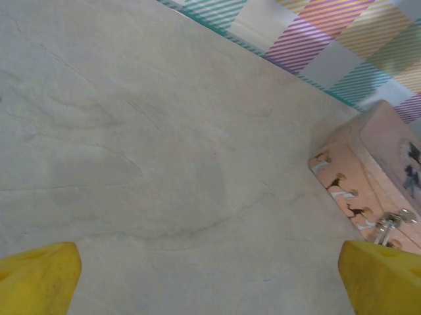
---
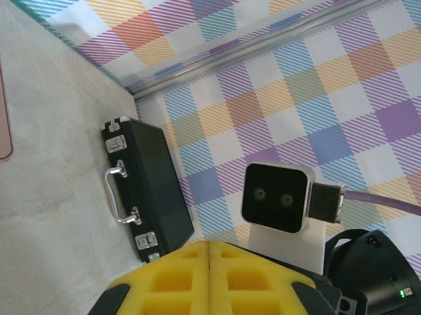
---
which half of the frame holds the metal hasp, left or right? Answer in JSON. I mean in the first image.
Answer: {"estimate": "right"}
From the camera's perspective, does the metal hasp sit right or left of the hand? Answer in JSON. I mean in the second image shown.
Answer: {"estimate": "left"}
